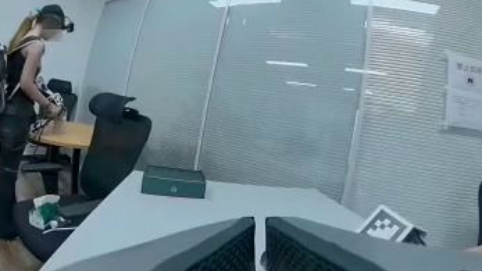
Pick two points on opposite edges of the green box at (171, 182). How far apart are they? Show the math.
Actual span: about 23.6 cm
Opposite edges: (141, 179), (205, 186)
Span in the image = sqrt((205 - 141)^2 + (186 - 179)^2) = 64 px
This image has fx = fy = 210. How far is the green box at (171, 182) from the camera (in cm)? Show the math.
Depth = focal length * actual span / span in the image = 210 * 23.6 / 64 = 77.4 cm
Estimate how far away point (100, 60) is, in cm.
214.3
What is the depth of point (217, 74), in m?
1.558
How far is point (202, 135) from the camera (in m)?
1.558
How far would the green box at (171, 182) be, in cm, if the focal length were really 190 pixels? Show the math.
Depth = focal length * actual span / span in the image = 190 * 23.6 / 64 = 70.1 cm
